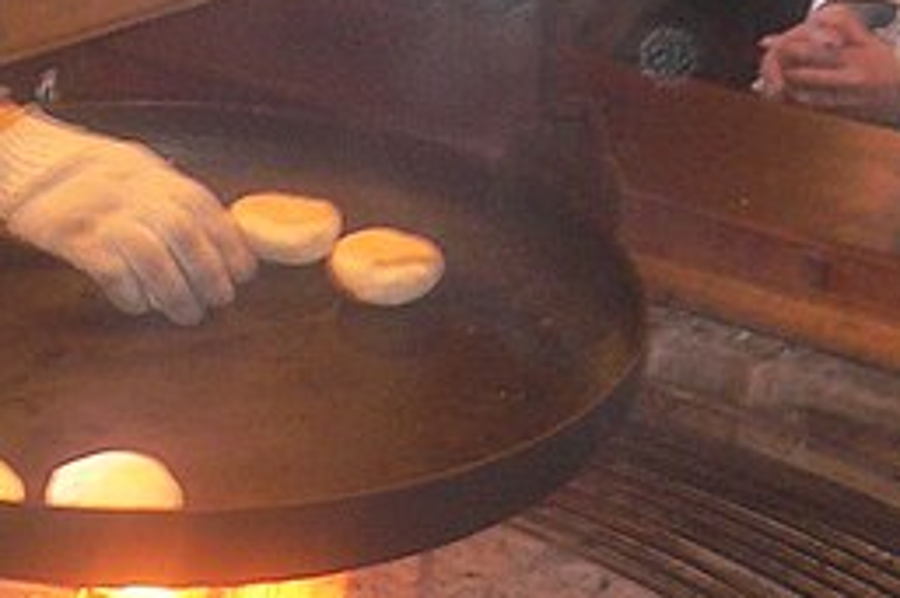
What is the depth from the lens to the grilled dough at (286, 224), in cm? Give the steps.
Opposite edges: (231, 221), (342, 221)
Actual size across the view ≈ 9.0 cm
Size in pixels = 342 - 231 = 111 px
Focal length ≈ 3170 px
Depth = focal length * actual size / size in pixels = 3170 * 9.0 / 111 = 257.0 cm
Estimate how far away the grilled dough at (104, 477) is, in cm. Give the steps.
Opposite edges: (45, 483), (181, 489)
Actual size across the view ≈ 9.1 cm
Size in pixels = sqrt((181 - 45)^2 + (489 - 483)^2) = 136 px
Depth = focal length * actual size / size in pixels = 3170 * 9.1 / 136 = 212.1 cm
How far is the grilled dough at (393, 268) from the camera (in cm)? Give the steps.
Opposite edges: (327, 265), (445, 265)
Actual size across the view ≈ 9.2 cm
Size in pixels = 445 - 327 = 118 px
Depth = focal length * actual size / size in pixels = 3170 * 9.2 / 118 = 247.2 cm
